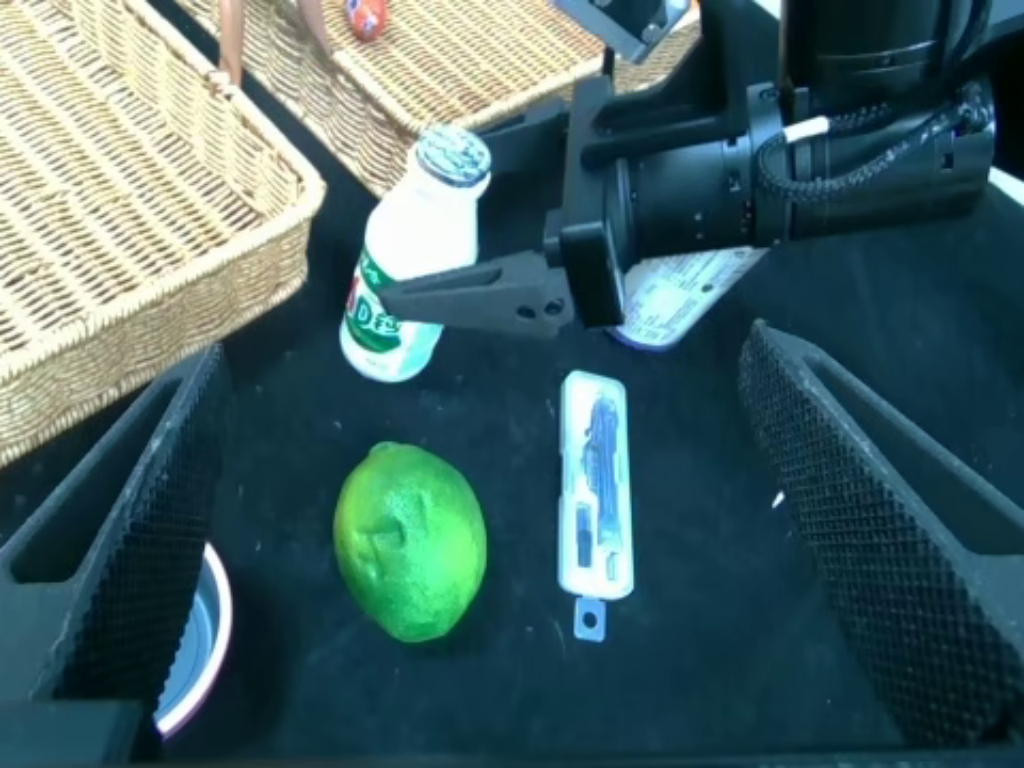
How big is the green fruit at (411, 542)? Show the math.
True size ≈ 7.0 cm
Opposite edges: (344, 485), (472, 594)
Apparent size = √((472 − 344)² + (594 − 485)²) = 168 px
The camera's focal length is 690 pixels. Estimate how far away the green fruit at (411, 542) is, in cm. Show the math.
Distance from the camera = focal length × true size / apparent size = 690 × 7.0 / 168 = 28.8 cm
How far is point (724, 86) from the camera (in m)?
0.23
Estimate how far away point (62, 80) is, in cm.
41.7
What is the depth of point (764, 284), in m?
0.50
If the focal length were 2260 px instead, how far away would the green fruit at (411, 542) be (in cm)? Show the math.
Distance from the camera = focal length × true size / apparent size = 2260 × 7.0 / 168 = 94.2 cm
